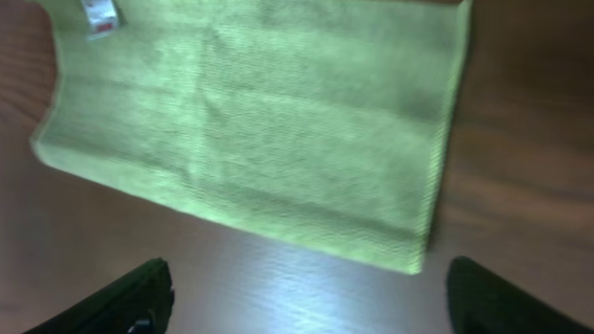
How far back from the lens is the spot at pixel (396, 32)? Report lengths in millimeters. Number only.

192

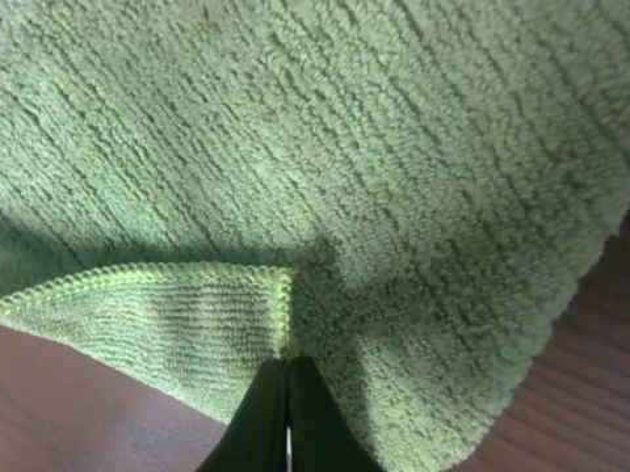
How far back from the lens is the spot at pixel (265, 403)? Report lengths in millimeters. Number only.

73

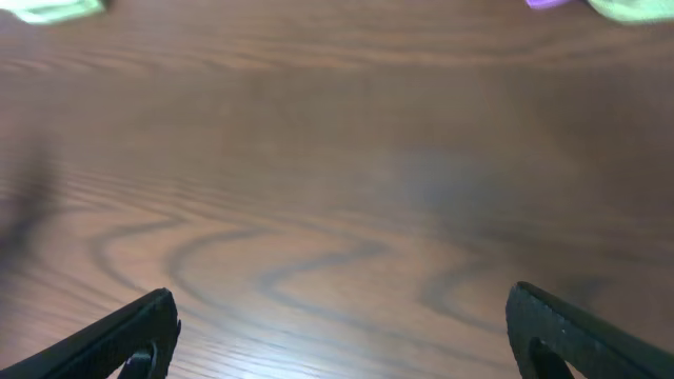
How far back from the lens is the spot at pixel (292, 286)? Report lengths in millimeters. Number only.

289

